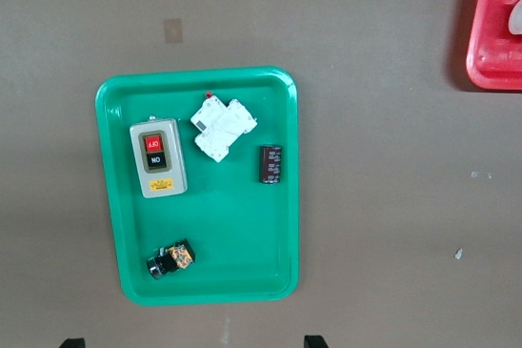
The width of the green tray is 10 inches.
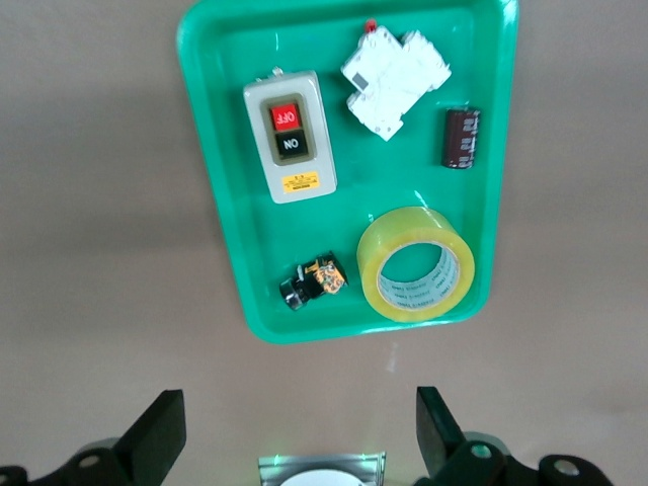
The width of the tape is 4 inches.
